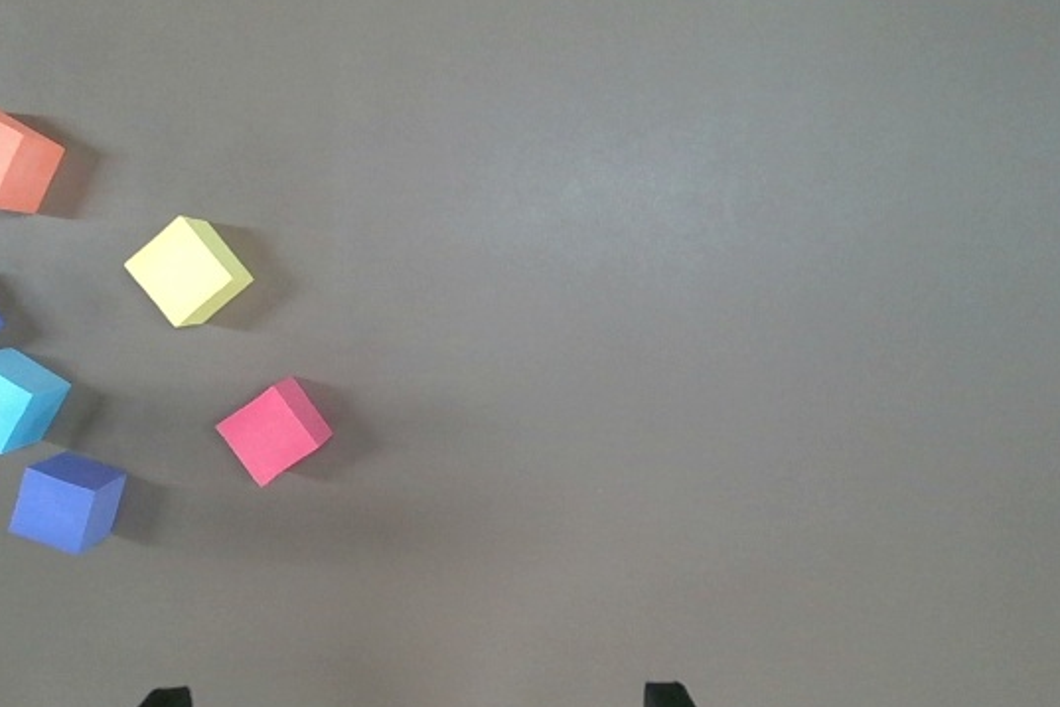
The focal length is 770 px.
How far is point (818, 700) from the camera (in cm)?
70.0
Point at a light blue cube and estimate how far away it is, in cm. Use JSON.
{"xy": [2, 401], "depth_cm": 60.5}
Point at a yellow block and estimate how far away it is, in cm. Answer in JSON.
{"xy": [186, 269], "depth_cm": 58.6}
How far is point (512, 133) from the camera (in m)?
0.620
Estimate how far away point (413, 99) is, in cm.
61.7
